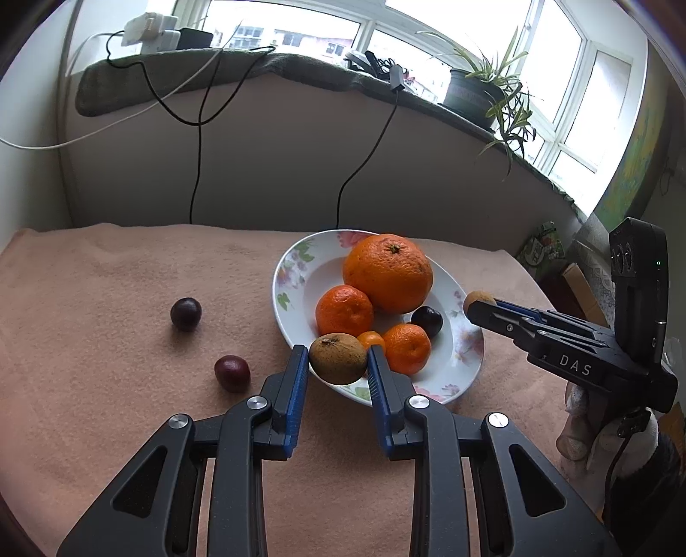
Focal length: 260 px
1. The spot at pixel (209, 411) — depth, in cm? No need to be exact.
13
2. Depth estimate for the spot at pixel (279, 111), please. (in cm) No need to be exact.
29
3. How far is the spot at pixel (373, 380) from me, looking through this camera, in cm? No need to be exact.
10
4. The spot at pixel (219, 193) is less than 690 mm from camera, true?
yes
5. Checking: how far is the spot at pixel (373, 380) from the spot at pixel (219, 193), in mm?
360
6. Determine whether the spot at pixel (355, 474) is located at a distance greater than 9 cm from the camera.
yes
